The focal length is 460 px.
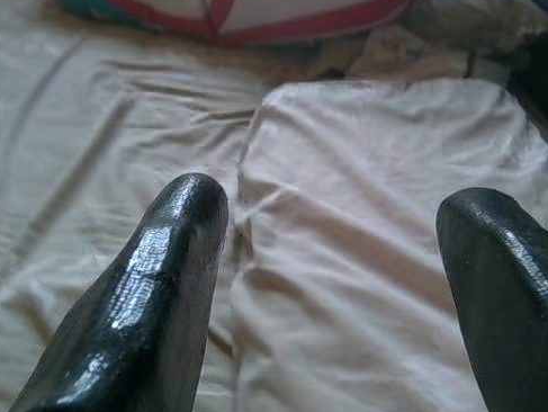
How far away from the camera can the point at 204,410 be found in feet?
1.294

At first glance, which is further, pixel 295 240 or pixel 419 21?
pixel 419 21

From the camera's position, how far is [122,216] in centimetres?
56.7

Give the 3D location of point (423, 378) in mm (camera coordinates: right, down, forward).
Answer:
(100, 115, 301)

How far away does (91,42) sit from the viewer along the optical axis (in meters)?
0.924

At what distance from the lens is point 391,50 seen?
2.597 ft

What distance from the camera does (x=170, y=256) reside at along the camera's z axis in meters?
0.070

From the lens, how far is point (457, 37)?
31.35 inches

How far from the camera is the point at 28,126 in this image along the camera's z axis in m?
0.701

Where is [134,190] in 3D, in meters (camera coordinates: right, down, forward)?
(-0.182, -0.020, 0.605)

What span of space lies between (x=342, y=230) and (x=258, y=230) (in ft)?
0.261

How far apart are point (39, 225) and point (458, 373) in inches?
18.71

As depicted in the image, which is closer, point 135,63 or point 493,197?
point 493,197

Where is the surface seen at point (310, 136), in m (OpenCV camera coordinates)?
(0.043, -0.083, 0.541)

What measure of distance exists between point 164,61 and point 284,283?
643 millimetres

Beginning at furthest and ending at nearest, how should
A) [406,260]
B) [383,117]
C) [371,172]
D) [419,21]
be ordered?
[419,21] > [383,117] > [371,172] > [406,260]

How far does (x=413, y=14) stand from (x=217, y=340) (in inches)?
25.67

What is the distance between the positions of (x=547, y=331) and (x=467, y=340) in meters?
0.033

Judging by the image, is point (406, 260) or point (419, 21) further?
point (419, 21)

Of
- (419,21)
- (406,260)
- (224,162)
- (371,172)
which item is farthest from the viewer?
(419,21)

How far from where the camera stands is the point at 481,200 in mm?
89

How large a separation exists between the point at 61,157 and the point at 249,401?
470 mm

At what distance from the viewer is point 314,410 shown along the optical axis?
0.293m
